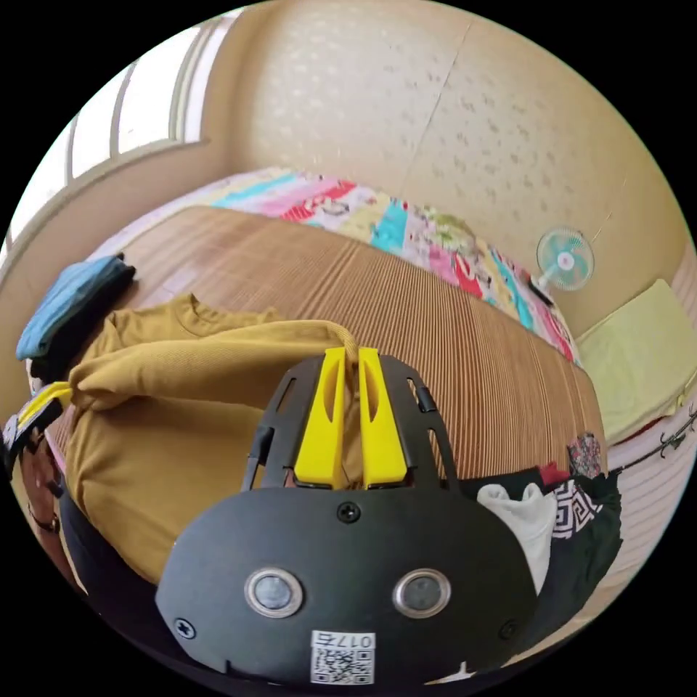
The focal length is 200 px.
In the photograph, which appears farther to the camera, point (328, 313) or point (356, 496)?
point (328, 313)

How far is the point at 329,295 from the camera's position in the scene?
38.2 cm

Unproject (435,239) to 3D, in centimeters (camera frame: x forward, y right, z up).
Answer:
(72.1, 36.1, 47.6)

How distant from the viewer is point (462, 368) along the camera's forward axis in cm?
36.5

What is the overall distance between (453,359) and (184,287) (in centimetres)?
55.8

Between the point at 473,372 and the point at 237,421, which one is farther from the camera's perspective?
the point at 473,372

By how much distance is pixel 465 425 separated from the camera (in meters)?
0.30

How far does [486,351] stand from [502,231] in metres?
1.00

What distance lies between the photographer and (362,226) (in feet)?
1.97

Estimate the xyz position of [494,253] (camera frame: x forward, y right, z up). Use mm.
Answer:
(895, 823, 577)

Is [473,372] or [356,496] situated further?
[473,372]

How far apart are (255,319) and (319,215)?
0.51 metres

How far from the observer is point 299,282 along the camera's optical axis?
383mm

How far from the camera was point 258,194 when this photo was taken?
62.9 cm

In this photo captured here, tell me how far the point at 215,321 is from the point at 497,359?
0.58m

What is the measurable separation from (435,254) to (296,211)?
20.05 inches

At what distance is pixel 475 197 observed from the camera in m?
0.78

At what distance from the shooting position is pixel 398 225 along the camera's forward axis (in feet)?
2.28

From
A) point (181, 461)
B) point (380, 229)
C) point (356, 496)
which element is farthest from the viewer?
point (380, 229)

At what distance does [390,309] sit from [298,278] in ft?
0.65

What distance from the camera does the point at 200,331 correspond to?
0.26 metres

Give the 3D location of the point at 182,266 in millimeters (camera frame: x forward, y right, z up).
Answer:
(345, -379, 202)

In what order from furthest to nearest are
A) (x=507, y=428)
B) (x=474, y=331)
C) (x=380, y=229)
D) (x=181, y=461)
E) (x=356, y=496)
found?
(x=380, y=229) > (x=474, y=331) > (x=507, y=428) > (x=181, y=461) > (x=356, y=496)
